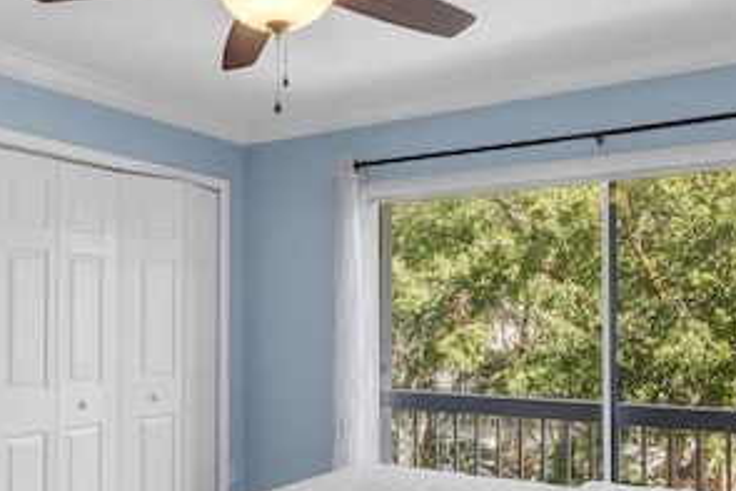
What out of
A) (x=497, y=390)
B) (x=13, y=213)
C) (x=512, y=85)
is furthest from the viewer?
(x=497, y=390)

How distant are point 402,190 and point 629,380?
1602mm

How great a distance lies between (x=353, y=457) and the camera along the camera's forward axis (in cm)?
401

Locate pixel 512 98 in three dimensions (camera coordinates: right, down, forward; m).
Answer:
(0.67, -0.69, 3.95)

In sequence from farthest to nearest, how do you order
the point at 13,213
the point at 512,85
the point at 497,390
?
the point at 497,390, the point at 512,85, the point at 13,213

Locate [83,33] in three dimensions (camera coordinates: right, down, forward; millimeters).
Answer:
(-1164, -857, 3160)

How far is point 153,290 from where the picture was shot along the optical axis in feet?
13.3

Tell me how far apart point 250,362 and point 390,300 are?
91 centimetres

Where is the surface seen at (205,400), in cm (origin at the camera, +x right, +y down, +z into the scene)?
(-93, 89, 435)

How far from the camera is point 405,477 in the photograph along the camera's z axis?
284 centimetres

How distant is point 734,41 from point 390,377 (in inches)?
87.8

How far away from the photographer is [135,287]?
3939mm

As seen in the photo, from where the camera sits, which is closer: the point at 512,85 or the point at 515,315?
the point at 512,85

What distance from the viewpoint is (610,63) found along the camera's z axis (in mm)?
3692

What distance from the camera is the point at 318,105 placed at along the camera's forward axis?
13.9 feet

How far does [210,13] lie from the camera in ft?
9.84

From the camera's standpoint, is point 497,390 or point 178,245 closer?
point 178,245

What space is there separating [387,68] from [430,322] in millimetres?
1836

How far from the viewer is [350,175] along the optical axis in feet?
13.9

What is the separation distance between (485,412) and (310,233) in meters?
1.37

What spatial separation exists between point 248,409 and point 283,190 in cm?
131

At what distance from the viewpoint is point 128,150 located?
392 cm

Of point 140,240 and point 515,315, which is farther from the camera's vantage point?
point 515,315
